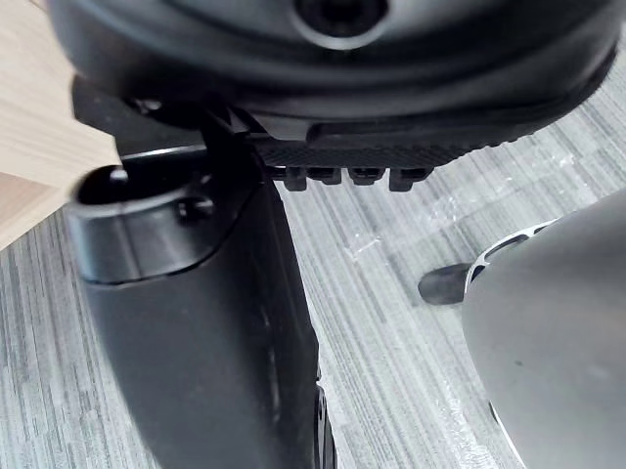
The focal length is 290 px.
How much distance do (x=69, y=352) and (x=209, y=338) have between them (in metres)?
1.057

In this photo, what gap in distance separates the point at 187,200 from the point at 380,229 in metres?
0.575

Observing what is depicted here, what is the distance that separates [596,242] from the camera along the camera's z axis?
0.126 meters

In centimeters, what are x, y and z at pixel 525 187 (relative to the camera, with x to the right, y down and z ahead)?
(37.3, -9.4, 52.5)

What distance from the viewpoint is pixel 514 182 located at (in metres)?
0.532

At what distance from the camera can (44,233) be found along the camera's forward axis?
0.936 metres

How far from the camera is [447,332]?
534 mm

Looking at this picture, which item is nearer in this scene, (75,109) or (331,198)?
(75,109)

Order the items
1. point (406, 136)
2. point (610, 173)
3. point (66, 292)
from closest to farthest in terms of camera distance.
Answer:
point (406, 136) < point (610, 173) < point (66, 292)

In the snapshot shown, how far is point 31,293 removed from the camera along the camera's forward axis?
0.911m

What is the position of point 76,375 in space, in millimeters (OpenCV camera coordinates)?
(-649, 367, 791)

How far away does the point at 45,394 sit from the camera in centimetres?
82.3

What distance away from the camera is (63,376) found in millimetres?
807

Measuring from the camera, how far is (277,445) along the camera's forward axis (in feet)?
0.201

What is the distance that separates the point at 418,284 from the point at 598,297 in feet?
1.477

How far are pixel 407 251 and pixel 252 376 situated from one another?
55.3cm

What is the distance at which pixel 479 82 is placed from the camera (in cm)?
4.7

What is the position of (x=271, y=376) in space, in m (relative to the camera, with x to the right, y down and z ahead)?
(-0.009, 0.026, 0.056)

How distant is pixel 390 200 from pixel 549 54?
0.566m

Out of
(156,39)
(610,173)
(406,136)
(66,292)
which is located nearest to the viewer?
(156,39)

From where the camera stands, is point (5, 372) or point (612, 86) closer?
point (612, 86)

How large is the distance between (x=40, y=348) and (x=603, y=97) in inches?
58.31

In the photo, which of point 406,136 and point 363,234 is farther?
point 363,234
